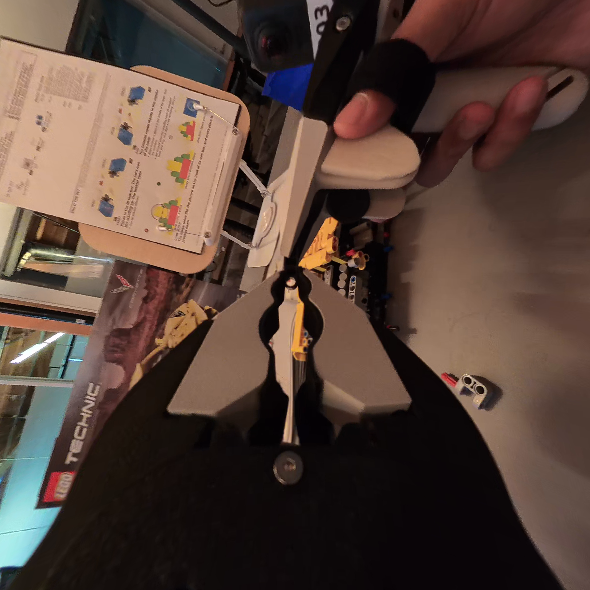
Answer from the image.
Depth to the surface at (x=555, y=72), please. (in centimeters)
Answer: ~11.6 cm
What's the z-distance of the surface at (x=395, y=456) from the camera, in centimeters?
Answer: ~5.3 cm
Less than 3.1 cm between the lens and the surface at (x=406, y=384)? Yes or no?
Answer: no
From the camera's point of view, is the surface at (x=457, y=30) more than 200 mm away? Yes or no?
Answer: no
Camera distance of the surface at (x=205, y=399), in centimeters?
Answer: ~6.6 cm
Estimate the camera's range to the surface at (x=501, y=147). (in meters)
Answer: ~0.130 m
